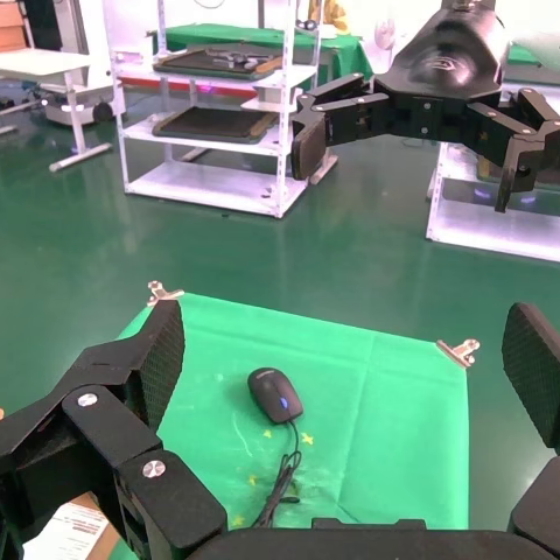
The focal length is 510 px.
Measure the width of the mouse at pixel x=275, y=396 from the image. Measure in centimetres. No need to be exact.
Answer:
around 6 centimetres
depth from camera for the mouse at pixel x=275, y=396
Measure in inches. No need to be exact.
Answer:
around 29 inches
